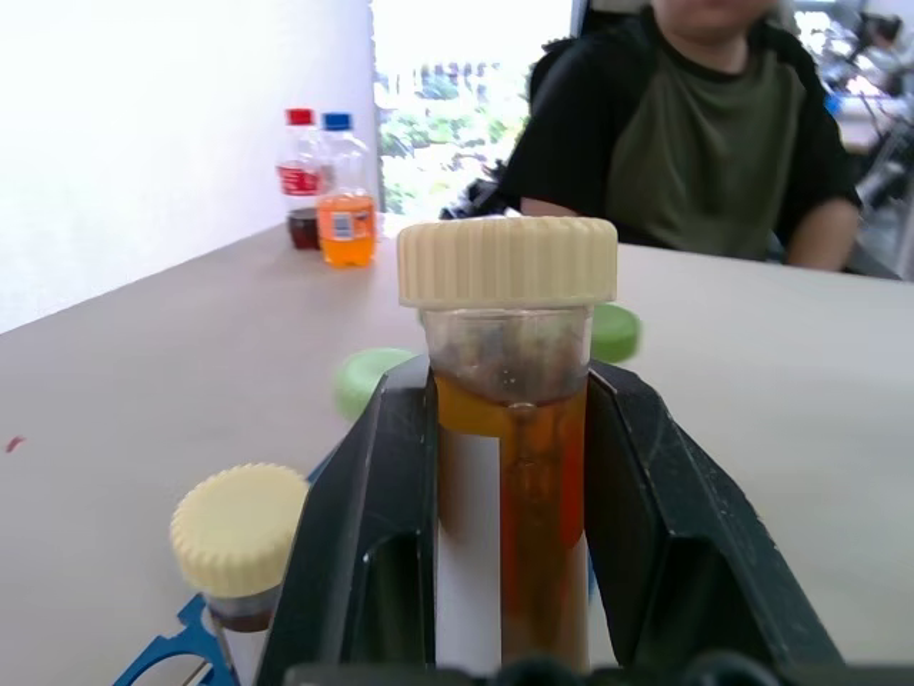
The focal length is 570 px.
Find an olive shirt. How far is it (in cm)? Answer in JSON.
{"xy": [714, 130], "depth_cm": 84.3}
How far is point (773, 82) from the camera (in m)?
0.841
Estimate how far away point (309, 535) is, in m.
0.061
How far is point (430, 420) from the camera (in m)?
0.075
